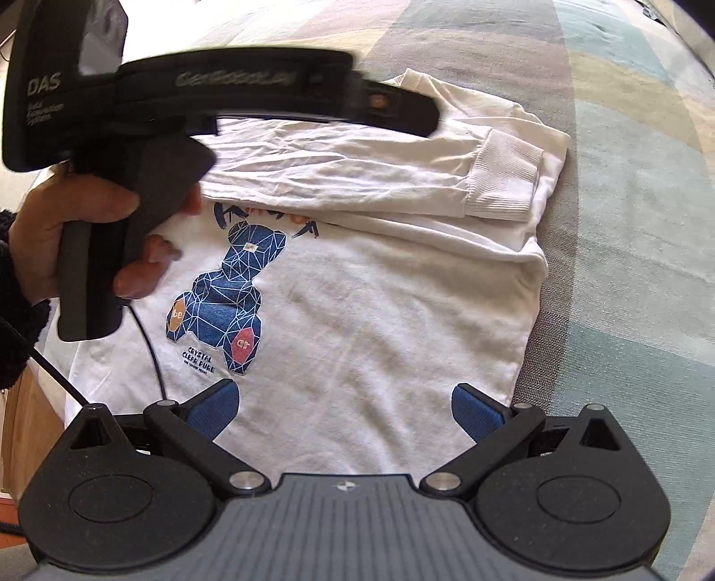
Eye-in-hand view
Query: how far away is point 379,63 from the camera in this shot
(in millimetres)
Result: 303
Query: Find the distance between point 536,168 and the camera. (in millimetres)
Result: 201
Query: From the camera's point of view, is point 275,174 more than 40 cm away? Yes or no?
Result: No.
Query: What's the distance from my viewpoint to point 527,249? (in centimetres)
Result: 17.1
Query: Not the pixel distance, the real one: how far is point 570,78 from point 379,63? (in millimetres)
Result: 217
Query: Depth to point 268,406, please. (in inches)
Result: 8.3
